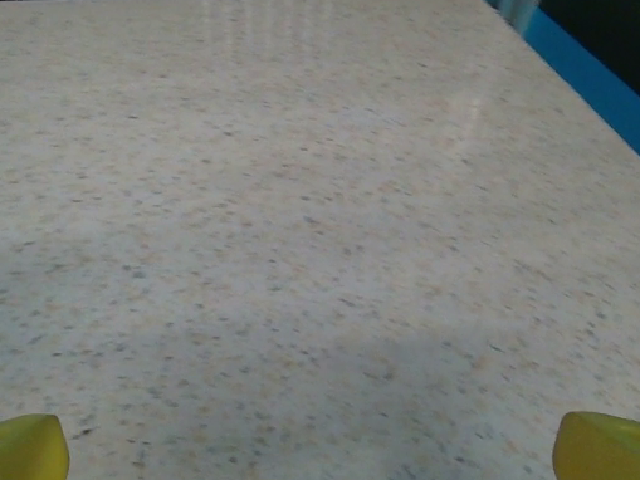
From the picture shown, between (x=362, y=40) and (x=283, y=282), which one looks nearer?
(x=283, y=282)

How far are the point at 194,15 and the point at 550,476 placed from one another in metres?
0.371

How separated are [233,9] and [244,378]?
313 millimetres

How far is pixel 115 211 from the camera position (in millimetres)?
234

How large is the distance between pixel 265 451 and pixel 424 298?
0.312 feet

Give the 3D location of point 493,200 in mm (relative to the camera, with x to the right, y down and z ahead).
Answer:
(92, -21, 266)

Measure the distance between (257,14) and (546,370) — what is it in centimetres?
32.6

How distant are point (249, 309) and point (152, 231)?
0.063 meters

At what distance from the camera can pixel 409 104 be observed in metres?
0.320

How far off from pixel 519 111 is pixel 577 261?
0.128 m

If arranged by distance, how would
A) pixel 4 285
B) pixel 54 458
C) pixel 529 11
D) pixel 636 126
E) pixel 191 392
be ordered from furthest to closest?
1. pixel 529 11
2. pixel 636 126
3. pixel 4 285
4. pixel 191 392
5. pixel 54 458

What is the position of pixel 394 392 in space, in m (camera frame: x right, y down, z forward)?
(0.028, 0.058, 0.187)

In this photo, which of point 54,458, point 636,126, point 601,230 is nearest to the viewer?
point 54,458

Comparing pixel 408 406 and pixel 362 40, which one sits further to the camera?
pixel 362 40

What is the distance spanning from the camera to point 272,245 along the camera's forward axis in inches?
9.05

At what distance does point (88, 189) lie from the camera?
0.243 metres

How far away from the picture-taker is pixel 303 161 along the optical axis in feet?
0.893

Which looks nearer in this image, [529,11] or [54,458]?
[54,458]

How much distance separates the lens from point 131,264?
0.704 ft

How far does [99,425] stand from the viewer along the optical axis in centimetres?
16.7

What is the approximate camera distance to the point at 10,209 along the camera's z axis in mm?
229

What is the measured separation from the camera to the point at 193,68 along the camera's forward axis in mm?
326

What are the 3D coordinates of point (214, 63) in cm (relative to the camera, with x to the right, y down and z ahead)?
(-7.1, -11.9, 33.2)
